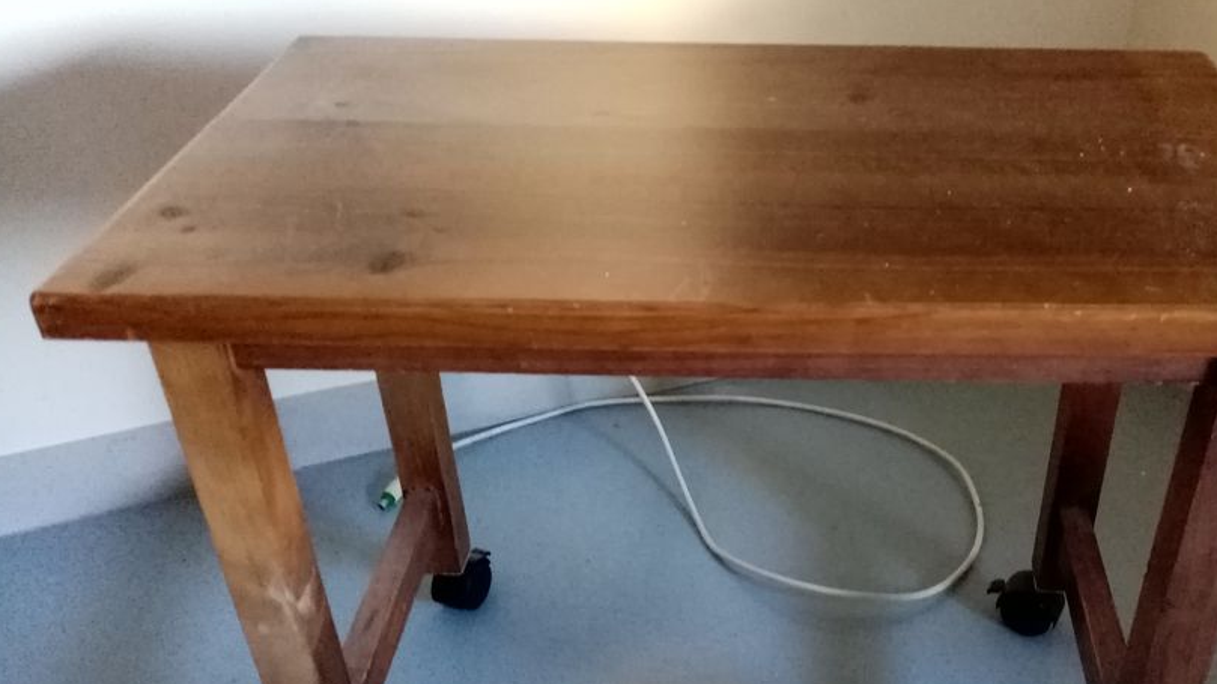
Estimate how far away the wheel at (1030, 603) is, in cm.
113.2
